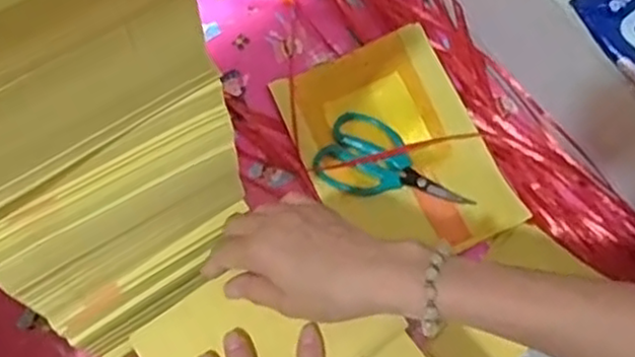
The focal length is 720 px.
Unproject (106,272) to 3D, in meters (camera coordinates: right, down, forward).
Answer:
(-0.140, 0.062, 0.473)

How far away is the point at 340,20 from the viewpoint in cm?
75.9

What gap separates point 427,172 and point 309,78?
0.152 metres

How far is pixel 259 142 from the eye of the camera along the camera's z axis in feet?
2.307

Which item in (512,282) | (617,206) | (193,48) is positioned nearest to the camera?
(193,48)

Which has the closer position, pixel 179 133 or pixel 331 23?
pixel 179 133

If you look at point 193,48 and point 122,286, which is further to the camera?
point 122,286

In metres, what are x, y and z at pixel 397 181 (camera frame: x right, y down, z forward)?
(0.076, 0.002, 0.690)

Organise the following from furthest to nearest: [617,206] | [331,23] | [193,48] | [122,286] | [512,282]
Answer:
[331,23] → [617,206] → [122,286] → [512,282] → [193,48]

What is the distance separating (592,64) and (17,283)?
0.494 metres

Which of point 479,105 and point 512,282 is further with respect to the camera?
point 479,105

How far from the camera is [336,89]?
726mm

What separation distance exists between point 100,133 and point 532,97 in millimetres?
485

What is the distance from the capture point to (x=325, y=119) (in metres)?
0.714

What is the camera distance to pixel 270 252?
44.5 centimetres

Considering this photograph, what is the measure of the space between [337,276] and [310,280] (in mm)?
16

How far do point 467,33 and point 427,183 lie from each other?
0.184 metres

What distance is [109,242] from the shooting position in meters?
0.452

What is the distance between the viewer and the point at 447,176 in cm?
70.7

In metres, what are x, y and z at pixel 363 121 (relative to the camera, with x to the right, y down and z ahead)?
(0.046, -0.057, 0.714)

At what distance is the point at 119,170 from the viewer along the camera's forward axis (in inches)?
16.31

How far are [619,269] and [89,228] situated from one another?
47.8 cm

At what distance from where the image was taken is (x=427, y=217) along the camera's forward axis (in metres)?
0.676
